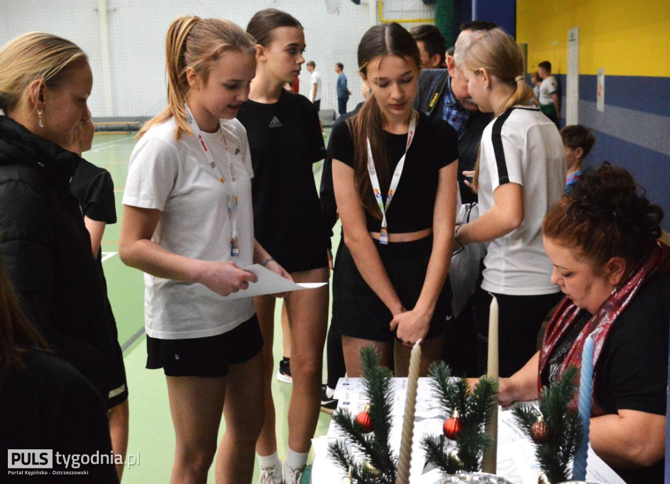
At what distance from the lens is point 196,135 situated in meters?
1.90

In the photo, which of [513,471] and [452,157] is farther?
[452,157]

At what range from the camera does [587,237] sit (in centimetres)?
152

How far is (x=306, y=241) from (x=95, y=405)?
169 cm

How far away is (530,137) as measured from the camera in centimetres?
234

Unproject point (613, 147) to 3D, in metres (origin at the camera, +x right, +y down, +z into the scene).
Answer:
(3.32, -1.13, 8.13)

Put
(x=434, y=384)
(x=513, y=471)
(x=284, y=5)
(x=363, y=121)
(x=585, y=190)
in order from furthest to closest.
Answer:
(x=284, y=5)
(x=363, y=121)
(x=585, y=190)
(x=513, y=471)
(x=434, y=384)

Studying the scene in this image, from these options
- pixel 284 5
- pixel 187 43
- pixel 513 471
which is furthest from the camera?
pixel 284 5

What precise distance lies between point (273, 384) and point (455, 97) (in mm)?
1849

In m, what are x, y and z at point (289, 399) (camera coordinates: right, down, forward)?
(-0.24, 0.84, 3.64)

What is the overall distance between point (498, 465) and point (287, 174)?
1.49m

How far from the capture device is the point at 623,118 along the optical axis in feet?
25.4

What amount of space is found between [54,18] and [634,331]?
2047cm

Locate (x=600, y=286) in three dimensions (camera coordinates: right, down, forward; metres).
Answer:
(0.60, 0.10, 1.54)

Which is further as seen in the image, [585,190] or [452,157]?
[452,157]

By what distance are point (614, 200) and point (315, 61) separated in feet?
59.3

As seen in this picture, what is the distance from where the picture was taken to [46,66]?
1.47 meters

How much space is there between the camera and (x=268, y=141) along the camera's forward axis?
2502 mm

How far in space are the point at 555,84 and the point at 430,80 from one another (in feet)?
30.2

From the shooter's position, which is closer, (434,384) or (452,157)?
(434,384)

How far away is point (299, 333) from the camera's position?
2.60 metres

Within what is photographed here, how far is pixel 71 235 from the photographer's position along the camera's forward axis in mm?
1440

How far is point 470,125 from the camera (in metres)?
3.24
